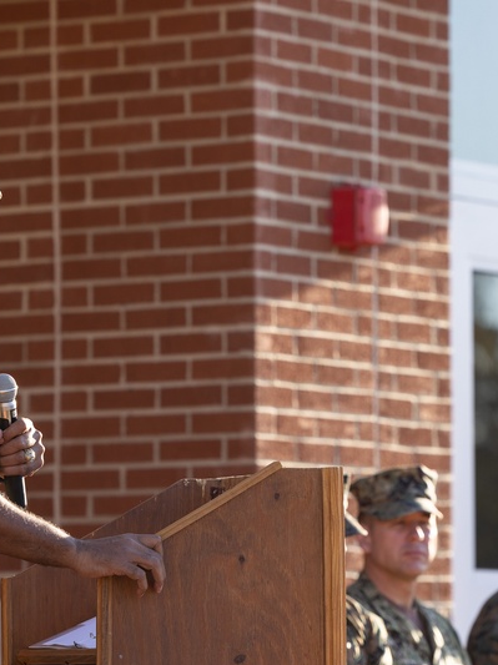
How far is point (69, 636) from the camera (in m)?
7.969
